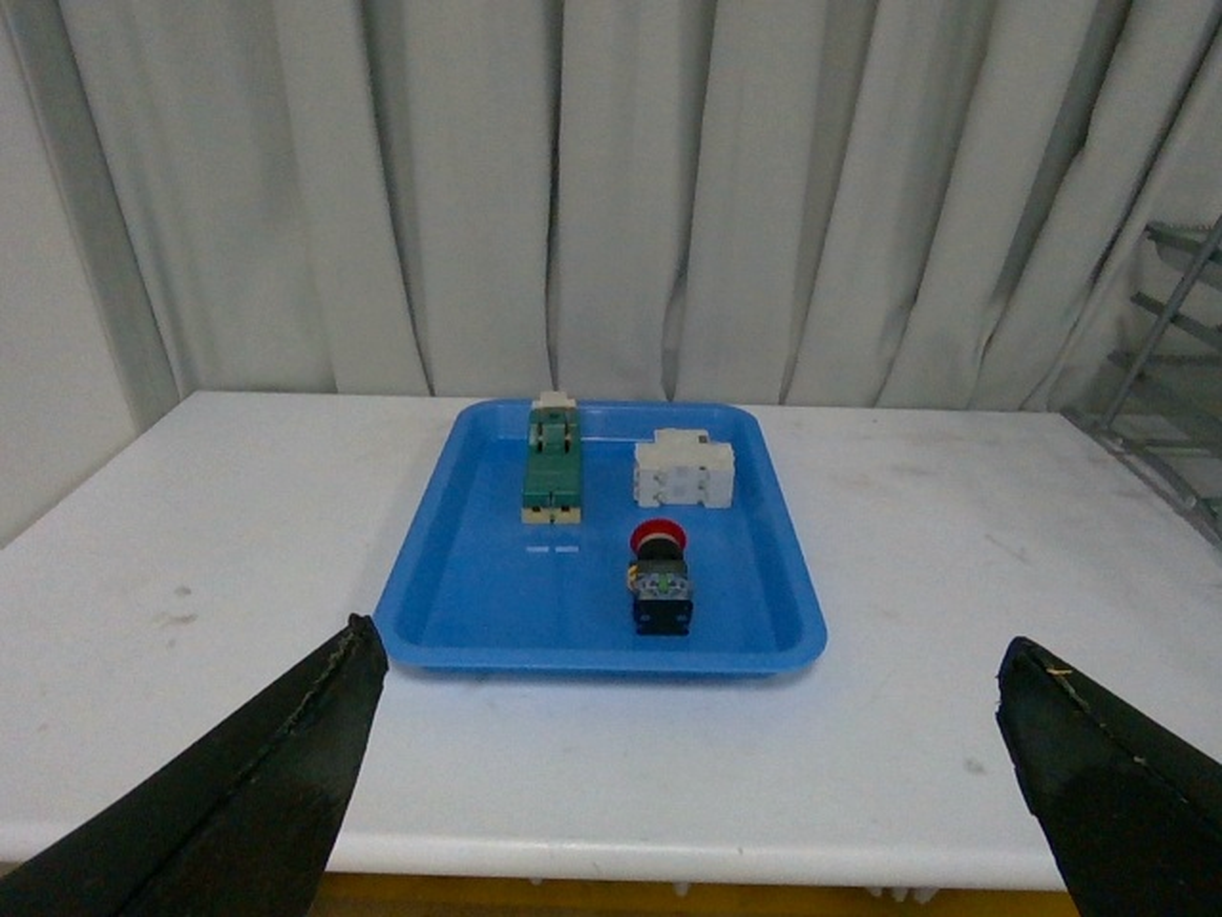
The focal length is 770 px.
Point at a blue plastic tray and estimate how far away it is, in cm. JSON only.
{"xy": [489, 593], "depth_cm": 51.3}
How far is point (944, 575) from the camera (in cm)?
54.0
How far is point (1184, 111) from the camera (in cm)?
58.9
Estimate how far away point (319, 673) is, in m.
0.085
